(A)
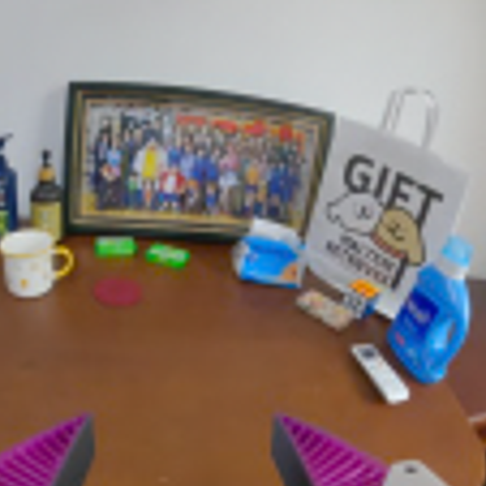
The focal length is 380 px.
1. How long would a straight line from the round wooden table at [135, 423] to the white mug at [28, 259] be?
12.4 inches
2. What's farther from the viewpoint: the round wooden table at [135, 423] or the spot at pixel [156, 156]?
the spot at pixel [156, 156]
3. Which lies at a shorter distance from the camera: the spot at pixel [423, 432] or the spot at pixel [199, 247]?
the spot at pixel [423, 432]
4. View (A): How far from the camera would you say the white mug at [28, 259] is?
20.7 inches
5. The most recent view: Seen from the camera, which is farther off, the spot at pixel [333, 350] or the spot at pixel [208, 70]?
the spot at pixel [208, 70]
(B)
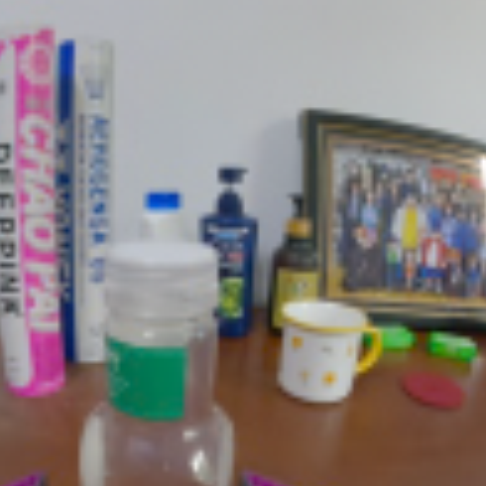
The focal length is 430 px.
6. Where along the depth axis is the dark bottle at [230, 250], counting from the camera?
22.8 inches
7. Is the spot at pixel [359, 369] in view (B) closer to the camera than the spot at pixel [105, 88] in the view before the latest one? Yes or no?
yes
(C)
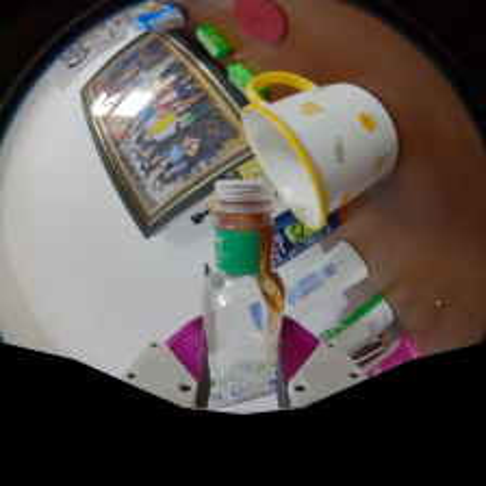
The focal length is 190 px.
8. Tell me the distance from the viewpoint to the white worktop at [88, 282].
18.7 inches
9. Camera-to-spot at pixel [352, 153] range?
3.3 inches
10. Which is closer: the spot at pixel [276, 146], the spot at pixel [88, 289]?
the spot at pixel [276, 146]
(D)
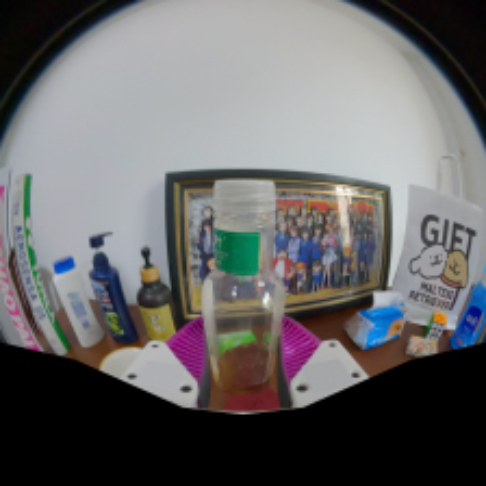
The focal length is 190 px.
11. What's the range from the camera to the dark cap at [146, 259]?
12.0 inches
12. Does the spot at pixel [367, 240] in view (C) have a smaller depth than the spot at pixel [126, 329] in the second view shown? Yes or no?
no
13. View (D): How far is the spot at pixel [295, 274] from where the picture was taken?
16.4 inches
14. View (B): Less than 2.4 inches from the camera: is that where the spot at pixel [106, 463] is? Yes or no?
no
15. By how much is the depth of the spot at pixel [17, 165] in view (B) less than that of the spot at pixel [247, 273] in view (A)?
15.0 inches
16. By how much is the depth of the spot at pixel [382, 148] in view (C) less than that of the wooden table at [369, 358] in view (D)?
6.6 inches
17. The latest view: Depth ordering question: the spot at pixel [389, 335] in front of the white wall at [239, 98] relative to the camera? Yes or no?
yes
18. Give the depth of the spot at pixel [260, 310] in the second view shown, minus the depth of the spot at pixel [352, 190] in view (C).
24.7 inches
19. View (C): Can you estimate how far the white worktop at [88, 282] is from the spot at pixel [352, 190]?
29.1 inches
